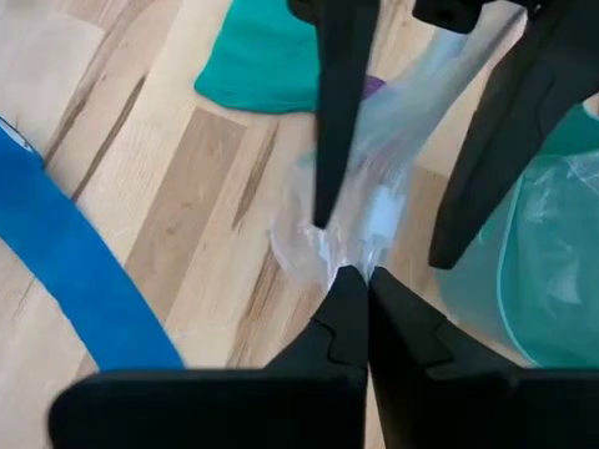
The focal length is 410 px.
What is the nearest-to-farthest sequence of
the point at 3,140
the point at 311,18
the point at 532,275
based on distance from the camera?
the point at 311,18 < the point at 3,140 < the point at 532,275

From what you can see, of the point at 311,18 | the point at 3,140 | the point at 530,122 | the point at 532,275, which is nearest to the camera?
the point at 530,122

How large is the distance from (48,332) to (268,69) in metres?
0.262

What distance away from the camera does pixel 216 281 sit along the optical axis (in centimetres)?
31.5

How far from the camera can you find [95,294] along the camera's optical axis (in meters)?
0.305

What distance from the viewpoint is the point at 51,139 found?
315 millimetres

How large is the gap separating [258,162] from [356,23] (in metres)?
0.243

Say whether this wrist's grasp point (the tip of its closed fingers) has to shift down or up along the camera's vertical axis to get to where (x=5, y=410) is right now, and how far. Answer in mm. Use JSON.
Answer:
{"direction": "down", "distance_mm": 112}

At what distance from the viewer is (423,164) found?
34.1cm

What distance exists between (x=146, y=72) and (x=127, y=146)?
0.204 ft

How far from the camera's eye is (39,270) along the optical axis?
301 mm

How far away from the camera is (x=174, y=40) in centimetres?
33.4

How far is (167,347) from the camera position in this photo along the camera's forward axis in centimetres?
30.6

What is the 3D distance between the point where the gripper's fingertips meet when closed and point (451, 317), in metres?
0.253

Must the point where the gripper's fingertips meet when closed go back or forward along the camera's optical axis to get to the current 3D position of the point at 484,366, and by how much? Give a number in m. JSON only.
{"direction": "back", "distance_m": 0.052}

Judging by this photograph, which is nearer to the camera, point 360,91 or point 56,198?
point 360,91

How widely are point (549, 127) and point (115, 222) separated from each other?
0.299 m

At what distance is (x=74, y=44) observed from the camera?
32.5 centimetres

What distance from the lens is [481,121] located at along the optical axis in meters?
0.107

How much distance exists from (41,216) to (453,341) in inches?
12.43

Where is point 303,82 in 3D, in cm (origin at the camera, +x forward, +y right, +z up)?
(33.7, 0.4, 11.9)

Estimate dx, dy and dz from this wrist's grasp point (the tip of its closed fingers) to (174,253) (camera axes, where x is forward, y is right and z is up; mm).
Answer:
(206, -113, -5)

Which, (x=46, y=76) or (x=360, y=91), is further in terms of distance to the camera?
(x=46, y=76)

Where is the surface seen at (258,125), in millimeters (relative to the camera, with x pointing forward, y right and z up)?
(332, -33, 81)

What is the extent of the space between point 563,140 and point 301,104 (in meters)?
0.209

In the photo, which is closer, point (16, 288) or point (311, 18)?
point (311, 18)

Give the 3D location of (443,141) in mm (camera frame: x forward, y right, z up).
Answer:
(345, 127, 73)
